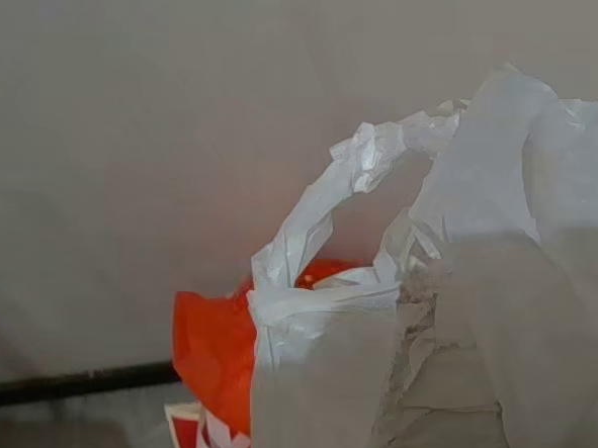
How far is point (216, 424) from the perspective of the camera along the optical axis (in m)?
0.667

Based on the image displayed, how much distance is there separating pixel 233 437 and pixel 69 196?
0.282 m

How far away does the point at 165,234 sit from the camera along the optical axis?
0.731m

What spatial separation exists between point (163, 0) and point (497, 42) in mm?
261

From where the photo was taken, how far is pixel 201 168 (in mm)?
655

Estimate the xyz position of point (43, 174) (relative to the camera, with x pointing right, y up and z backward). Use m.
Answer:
(-0.229, 0.044, -0.665)

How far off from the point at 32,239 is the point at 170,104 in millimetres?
245

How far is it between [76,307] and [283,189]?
0.325m

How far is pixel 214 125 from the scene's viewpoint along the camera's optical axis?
0.615 m

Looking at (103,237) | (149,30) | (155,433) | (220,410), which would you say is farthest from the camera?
(155,433)

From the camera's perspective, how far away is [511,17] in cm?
51.5

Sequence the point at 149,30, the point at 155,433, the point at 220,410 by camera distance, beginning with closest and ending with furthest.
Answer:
1. the point at 149,30
2. the point at 220,410
3. the point at 155,433

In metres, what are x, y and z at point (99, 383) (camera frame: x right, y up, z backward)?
(-0.273, -0.227, -0.977)

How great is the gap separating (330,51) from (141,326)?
0.477m

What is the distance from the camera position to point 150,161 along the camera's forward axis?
0.650 meters

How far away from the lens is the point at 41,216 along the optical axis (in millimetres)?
711

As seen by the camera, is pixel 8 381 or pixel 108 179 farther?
pixel 8 381

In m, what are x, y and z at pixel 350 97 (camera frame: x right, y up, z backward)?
(0.047, 0.110, -0.584)

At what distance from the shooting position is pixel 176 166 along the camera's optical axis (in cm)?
65.4

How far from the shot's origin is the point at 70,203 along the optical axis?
0.697 m

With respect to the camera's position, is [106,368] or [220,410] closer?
[220,410]

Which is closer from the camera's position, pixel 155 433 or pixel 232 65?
pixel 232 65

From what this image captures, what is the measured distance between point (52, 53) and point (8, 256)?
0.284m
